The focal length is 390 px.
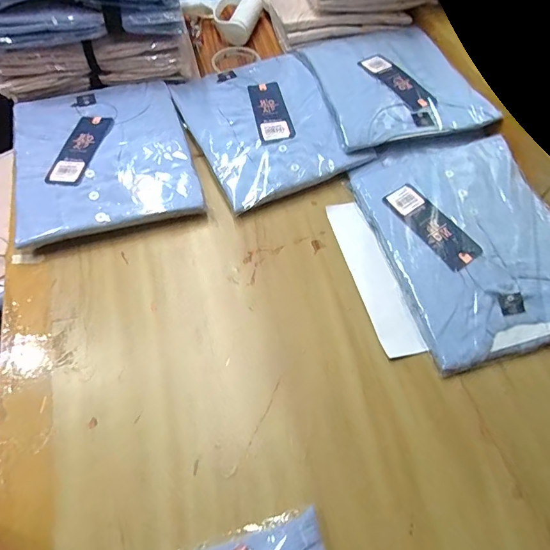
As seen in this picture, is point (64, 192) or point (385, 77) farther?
point (385, 77)

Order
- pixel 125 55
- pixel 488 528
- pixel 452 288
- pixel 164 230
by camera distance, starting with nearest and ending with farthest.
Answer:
pixel 488 528
pixel 452 288
pixel 164 230
pixel 125 55

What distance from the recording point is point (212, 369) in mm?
388

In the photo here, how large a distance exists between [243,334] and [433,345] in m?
0.192

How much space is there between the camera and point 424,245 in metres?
0.440

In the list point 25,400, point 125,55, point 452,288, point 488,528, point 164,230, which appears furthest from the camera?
point 125,55

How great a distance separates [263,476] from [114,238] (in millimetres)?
308

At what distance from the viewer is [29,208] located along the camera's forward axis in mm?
443

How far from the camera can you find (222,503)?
0.328 meters

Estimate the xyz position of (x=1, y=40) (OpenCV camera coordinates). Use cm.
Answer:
(-33.9, -29.1, 48.2)

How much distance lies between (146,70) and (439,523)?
64.3cm

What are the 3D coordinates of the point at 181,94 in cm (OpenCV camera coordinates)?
(-13.4, -25.9, 56.0)

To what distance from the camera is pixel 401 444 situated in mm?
357

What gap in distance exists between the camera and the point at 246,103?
0.542 metres

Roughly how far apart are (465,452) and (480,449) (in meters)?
0.015

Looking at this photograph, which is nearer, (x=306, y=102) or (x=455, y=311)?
(x=455, y=311)

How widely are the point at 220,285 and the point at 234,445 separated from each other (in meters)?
0.166

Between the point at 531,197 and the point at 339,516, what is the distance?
0.417m

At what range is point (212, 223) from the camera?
0.474 metres

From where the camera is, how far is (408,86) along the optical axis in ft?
1.765

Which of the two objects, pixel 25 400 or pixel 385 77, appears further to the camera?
pixel 385 77

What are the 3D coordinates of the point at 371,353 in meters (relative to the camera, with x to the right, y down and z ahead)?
(0.099, 0.080, 0.396)

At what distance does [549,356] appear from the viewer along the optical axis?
15.51 inches
